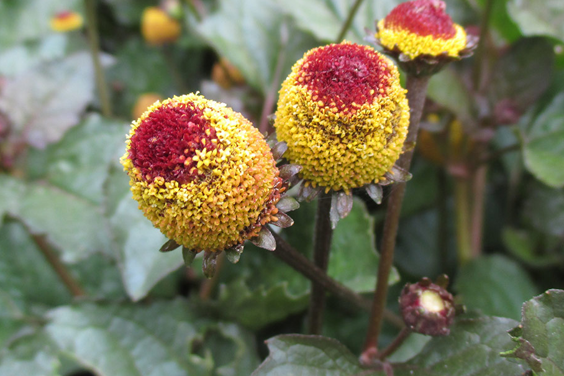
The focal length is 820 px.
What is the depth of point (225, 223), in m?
0.096
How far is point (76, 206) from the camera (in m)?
0.152
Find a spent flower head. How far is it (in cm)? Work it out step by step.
Location: (203, 175)
Opposite edges: (145, 111), (270, 247)
Size in pixels = √((270 − 145)² + (247 − 111)²) = 185 px
Real size ≈ 2.1 cm
Depth = focal length × real size ÷ size in pixels = 820 × 2.1 ÷ 185 = 9.3 cm
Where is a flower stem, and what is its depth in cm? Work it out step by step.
Location: (394, 214)
Opposite edges: (369, 350), (420, 77)
Size in pixels = √((420 − 369)² + (350 − 77)²) = 278 px
Real size ≈ 3.9 cm
Depth = focal length × real size ÷ size in pixels = 820 × 3.9 ÷ 278 = 11.5 cm
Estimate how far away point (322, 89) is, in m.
0.098
